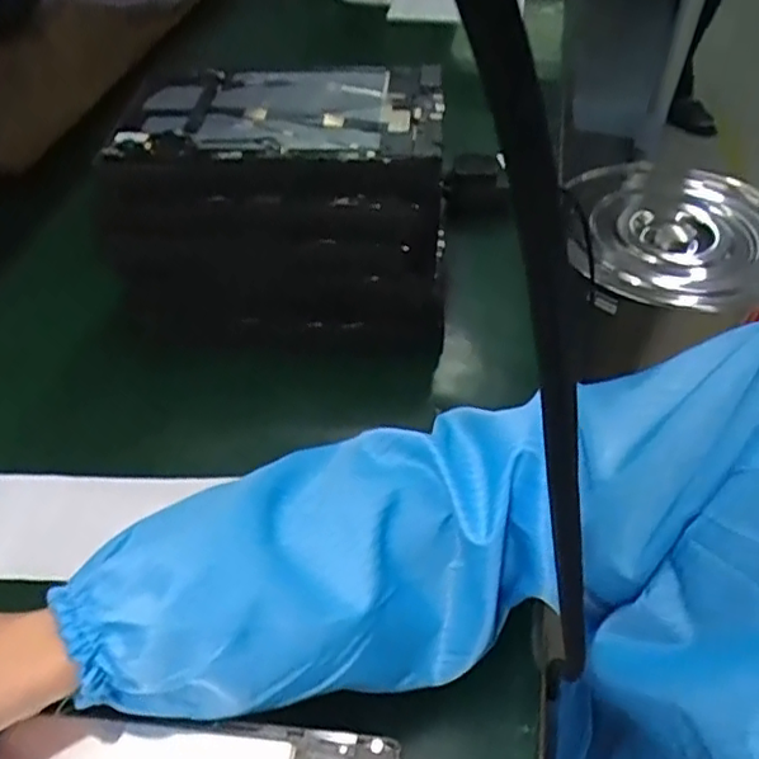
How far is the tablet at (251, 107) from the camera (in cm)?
56.8
